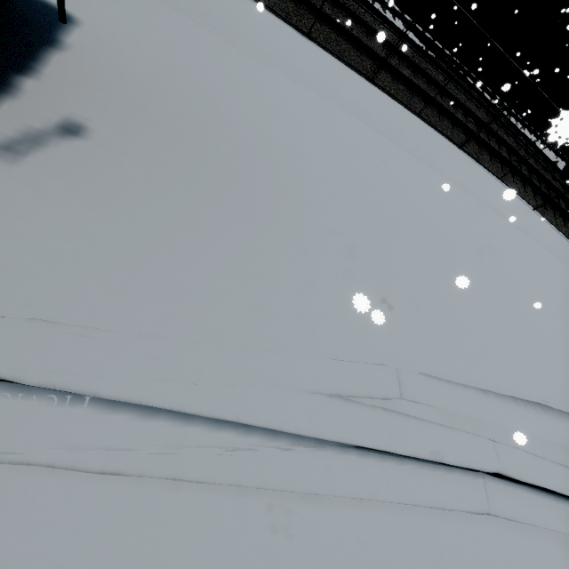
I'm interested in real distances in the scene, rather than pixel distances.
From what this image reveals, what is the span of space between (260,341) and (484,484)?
325 cm

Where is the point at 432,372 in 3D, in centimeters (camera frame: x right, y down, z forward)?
(179, 106, 344)

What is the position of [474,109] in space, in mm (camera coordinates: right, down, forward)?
(8543, -7863, 12805)

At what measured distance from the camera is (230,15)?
17.9 ft

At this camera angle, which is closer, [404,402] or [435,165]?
[404,402]

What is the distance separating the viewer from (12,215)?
2035mm

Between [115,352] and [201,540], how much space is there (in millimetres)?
1416

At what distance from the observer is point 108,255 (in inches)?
88.0

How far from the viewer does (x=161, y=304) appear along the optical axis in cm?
226

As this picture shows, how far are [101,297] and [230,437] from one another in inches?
56.8

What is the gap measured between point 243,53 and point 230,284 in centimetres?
434

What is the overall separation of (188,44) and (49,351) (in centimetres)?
444

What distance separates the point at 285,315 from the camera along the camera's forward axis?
2783 millimetres

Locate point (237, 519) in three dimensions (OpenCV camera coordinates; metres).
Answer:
(-0.34, 1.74, 2.10)

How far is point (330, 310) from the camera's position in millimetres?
3080

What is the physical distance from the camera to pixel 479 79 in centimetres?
1753

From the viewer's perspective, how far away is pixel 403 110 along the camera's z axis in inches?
316

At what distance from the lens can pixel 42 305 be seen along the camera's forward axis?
188 centimetres

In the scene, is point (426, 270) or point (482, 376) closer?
point (482, 376)

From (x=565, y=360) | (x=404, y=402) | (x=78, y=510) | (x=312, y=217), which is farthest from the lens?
(x=565, y=360)

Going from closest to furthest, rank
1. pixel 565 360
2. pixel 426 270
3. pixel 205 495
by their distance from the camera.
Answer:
pixel 205 495 < pixel 426 270 < pixel 565 360

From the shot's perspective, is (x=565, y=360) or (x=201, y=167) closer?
(x=201, y=167)

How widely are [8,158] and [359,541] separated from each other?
4213 mm
